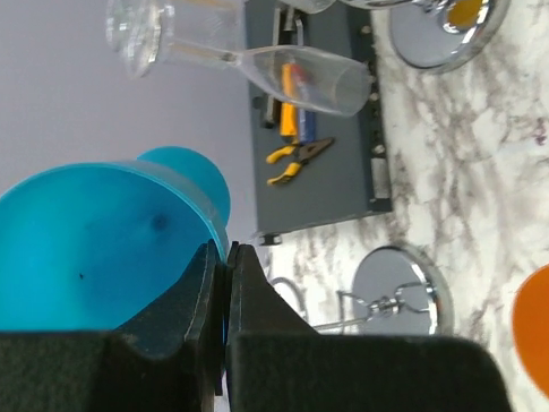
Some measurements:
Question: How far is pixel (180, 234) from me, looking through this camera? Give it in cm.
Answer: 17.3 cm, roughly.

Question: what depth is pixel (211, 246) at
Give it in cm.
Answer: The camera is 13.7 cm from pixel (211, 246).

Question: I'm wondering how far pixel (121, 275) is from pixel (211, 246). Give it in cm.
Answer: Straight line: 5.7 cm.

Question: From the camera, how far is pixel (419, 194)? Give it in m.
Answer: I'd estimate 0.531 m.

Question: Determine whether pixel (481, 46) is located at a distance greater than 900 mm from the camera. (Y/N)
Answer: N

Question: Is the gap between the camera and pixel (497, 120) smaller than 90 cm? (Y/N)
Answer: Y

